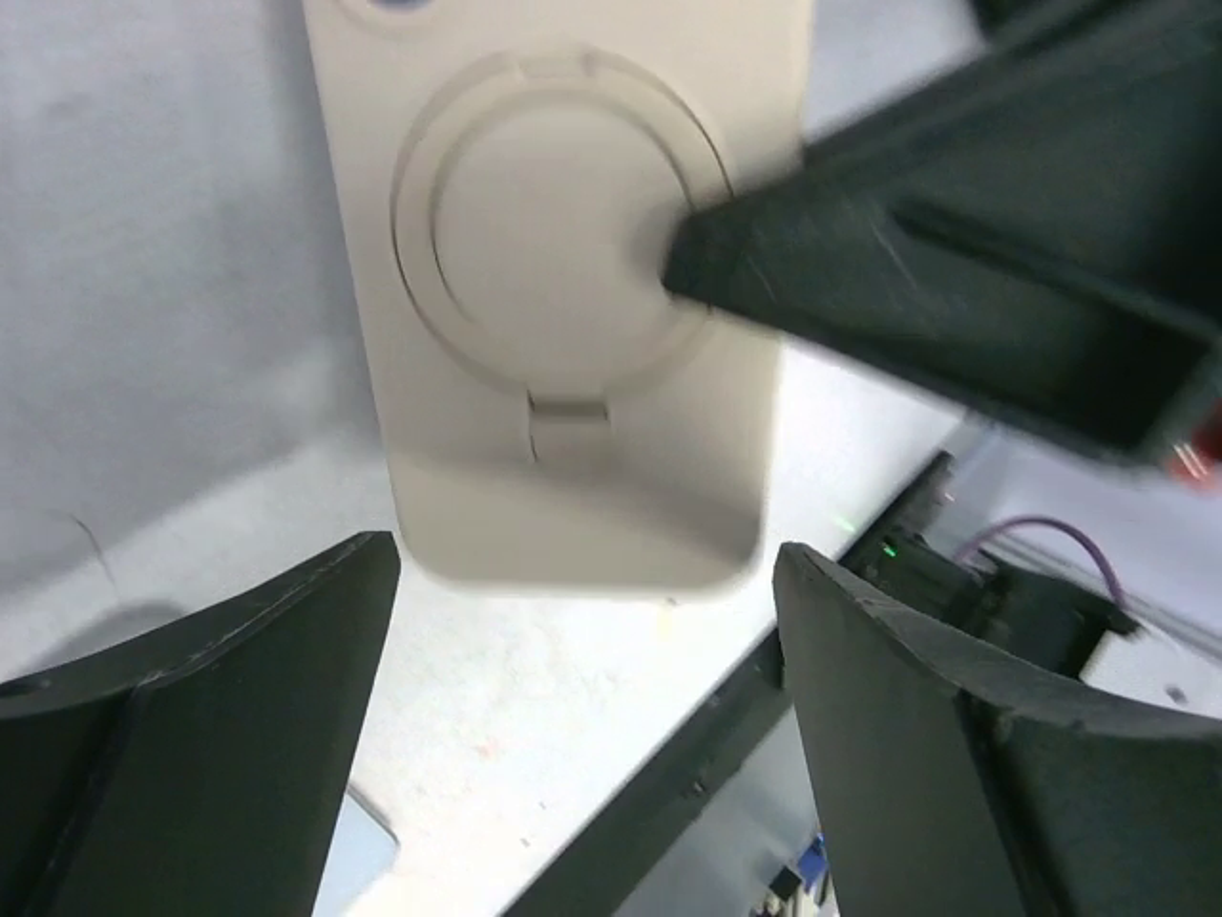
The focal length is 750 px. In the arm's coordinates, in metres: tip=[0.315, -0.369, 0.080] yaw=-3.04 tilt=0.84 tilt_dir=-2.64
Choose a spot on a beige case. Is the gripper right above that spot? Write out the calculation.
Beige case: pixel (575, 419)
Spot straight below the gripper: (581, 553)
Error right in the image: about 0.002 m
Error up in the image: about 0.029 m
Image right, in the arm's axes = (cos(yaw), sin(yaw)) = (cos(-3.04), sin(-3.04)) = (-0.995, -0.101)
Image up, in the arm's axes = (-sin(yaw), cos(yaw)) = (0.101, -0.995)
Move = error right * image right + error up * image up = 0.002 * (-0.995, -0.101) + 0.029 * (0.101, -0.995) = (0.001, -0.029) m
New position = tip + move = (0.315, -0.369) + (0.001, -0.029) = (0.316, -0.398) m
Distance to move = sqrt(0.001^2 + (-0.029)^2) = 0.029 m
Lined up (within 0.02 m)? 0.029 >= 0.02, so no
